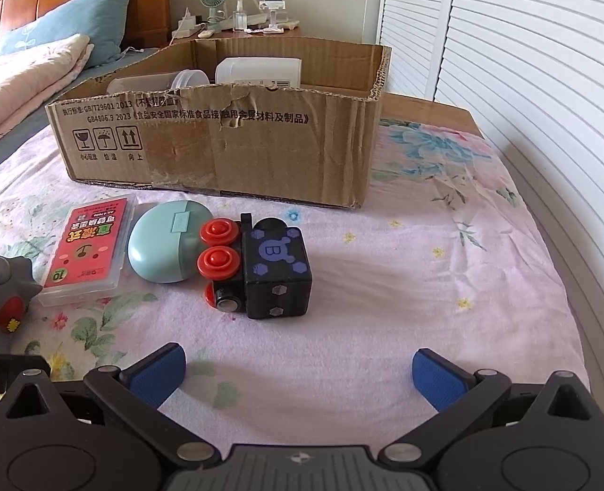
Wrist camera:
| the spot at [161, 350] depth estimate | 12.4 centimeters |
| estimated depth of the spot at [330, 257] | 19.8 centimeters |
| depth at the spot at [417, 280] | 18.5 centimeters |
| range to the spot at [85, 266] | 17.4 centimeters |
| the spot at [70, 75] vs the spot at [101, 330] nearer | the spot at [101, 330] |
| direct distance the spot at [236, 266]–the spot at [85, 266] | 9.7 centimeters |
